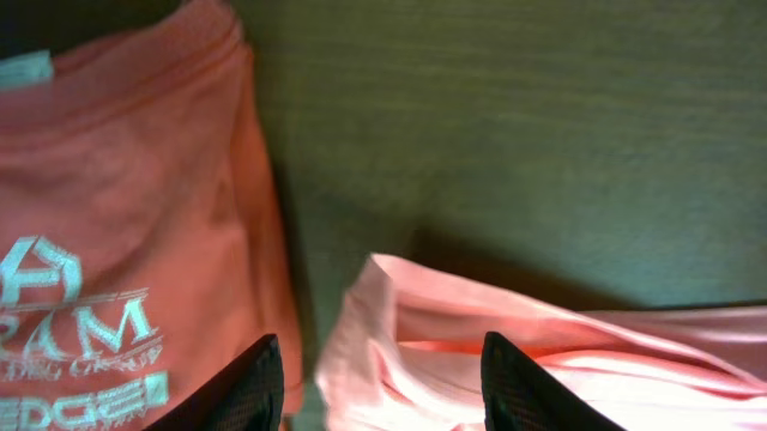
Prompt: What distance along the pointing axis separates the jaws from the pink fabric @ (664, 369) (m)? Format: JSON
Response: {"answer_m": 0.068}

Prompt: Need to align with the pink fabric @ (664, 369): what's my horizontal and vertical correction (m)? Format: JSON Positive means right and up.
Response: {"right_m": 0.140, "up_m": -0.080}

Prompt: How far must the jaws travel forward to reach the level of the red garment @ (145, 269) (m)? Format: JSON
Response: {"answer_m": 0.074}

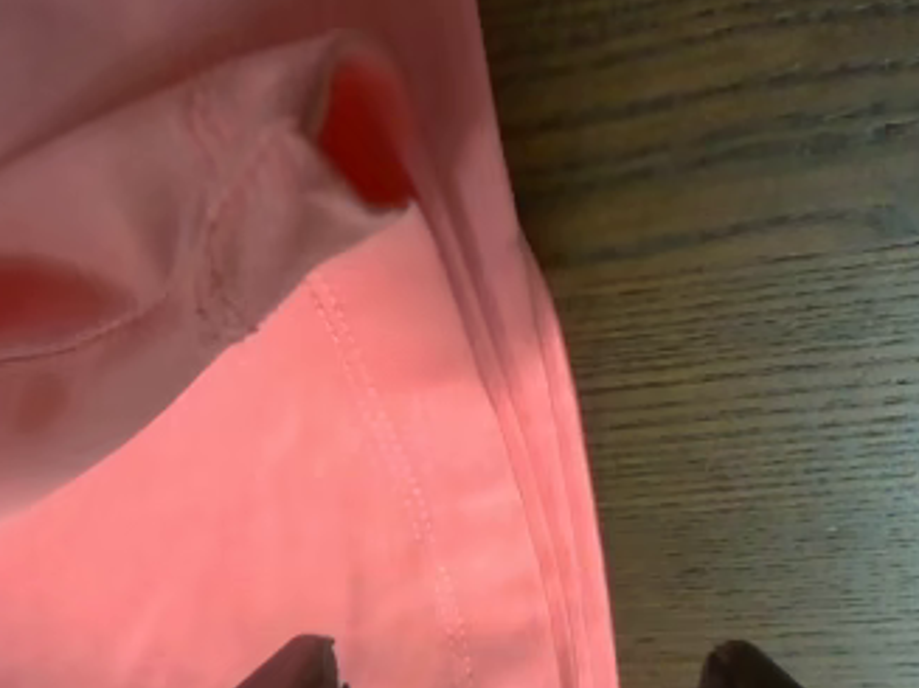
Prompt: What distance along the pointing axis separates the jaws from the pink fabric @ (105, 397) (m)? Format: JSON
Response: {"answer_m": 0.053}

Prompt: Need to align with the pink fabric @ (105, 397): what's my horizontal and vertical correction (m)? Format: JSON Use signs: + is right and up.
Response: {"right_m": -0.064, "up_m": 0.006}

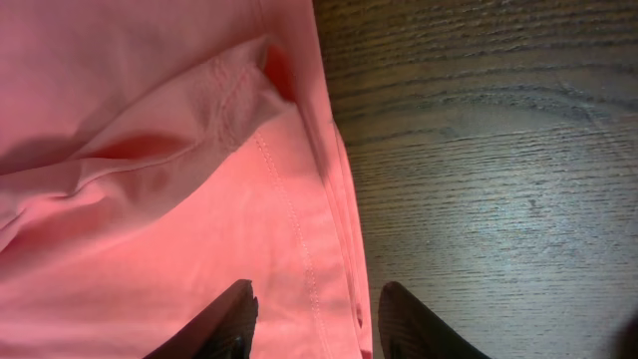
Prompt: What distance along the pointing axis separates the jaws from the pink fabric @ (152, 214) (m)? Format: JSON
Response: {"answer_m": 0.054}

